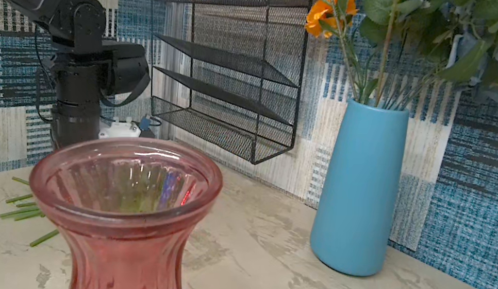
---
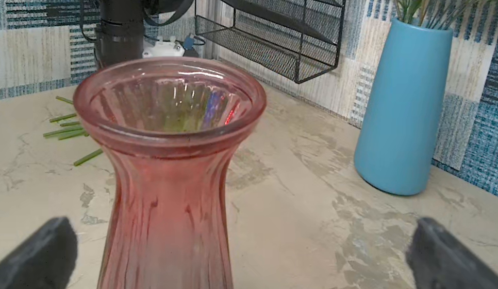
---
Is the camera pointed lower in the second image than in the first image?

Yes

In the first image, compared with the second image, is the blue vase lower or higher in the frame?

Lower

